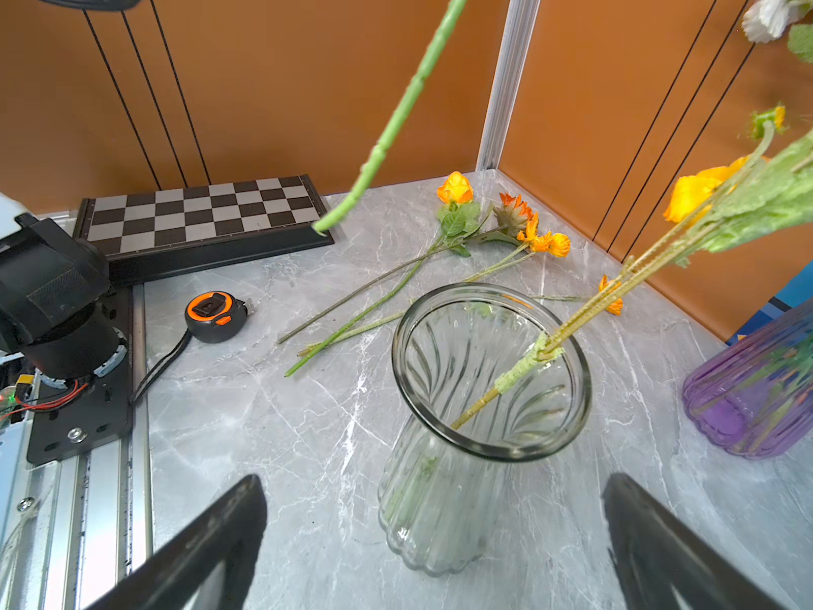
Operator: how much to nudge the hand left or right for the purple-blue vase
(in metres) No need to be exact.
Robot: right 0.35 metres
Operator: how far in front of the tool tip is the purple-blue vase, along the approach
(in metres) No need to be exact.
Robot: 0.21 metres
